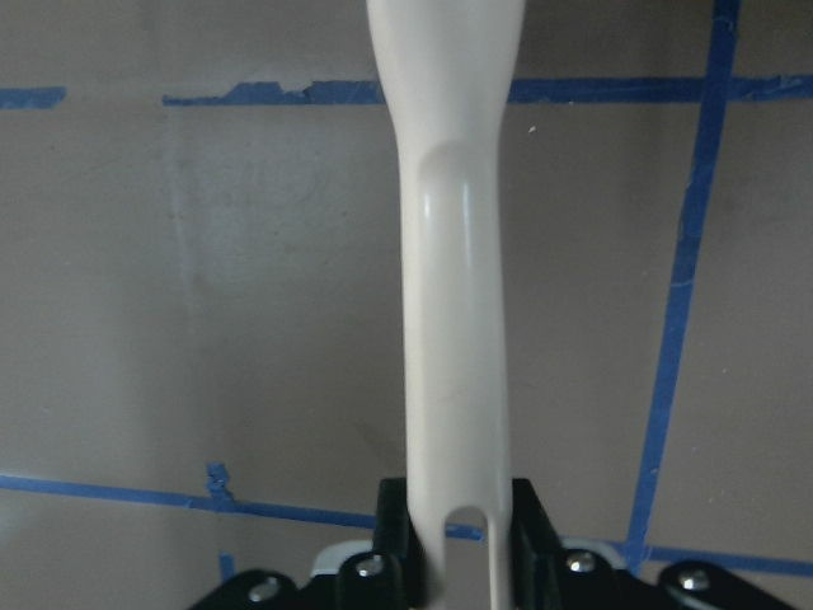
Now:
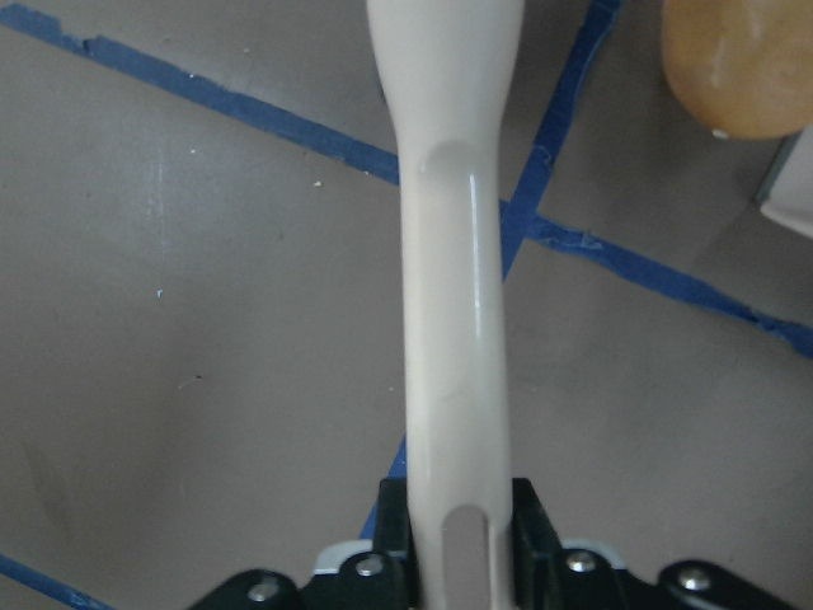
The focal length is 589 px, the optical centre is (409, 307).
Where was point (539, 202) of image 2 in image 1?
[732, 66]
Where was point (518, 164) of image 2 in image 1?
[704, 41]
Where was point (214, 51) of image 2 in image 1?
hidden
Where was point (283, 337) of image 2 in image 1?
[540, 263]
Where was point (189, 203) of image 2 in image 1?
hidden
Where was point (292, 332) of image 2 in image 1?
[547, 256]
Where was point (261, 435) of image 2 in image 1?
[545, 347]
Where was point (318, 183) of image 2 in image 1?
[532, 127]
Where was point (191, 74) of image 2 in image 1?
hidden
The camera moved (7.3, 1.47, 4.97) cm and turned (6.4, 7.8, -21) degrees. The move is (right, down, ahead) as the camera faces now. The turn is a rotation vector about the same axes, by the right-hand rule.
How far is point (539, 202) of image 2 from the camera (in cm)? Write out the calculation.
Same point in image 1: (732, 66)
Lens distortion: small
Corrected for the turn = (732, 66) rotated by (-6.4, -7.8, 21) degrees = (675, 256)
Shift in x = 675 − 539 = 136 px
Pixels from centre = 675 − 409 = 266 px
Depth = (focal length × move right − pixels from centre × move ahead) / shift = (589 × 7.3 − 266 × 4.97) / 136 = (4299.7 − 1322.02) / 136 = 2977.68 / 136 = 21.9 cm
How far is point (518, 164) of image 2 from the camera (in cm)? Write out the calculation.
Same point in image 1: (704, 41)
Lens distortion: small
Corrected for the turn = (704, 41) rotated by (-6.4, -7.8, 21) degrees = (659, 225)
Shift in x = 659 − 518 = 141 px
Pixels from centre = 659 − 409 = 250 px
Depth = (focal length × move right − pixels from centre × move ahead) / shift = (589 × 7.3 − 250 × 4.97) / 141 = (4299.7 − 1242.5) / 141 = 3057.2 / 141 = 21.7 cm
